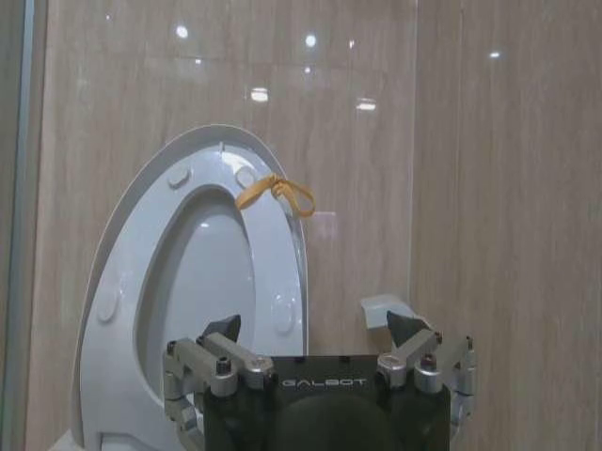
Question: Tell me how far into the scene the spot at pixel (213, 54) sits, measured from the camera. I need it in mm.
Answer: Somewhere near 875 mm.

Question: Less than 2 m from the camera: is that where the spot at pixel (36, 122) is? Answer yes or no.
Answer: Yes

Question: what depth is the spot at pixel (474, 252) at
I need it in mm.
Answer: Approximately 530 mm.

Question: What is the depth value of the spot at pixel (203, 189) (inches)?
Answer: It's 23.4 in away.

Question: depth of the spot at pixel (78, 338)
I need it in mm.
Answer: 518 mm.

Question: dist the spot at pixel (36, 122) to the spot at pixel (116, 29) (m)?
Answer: About 0.297 m, straight-line.

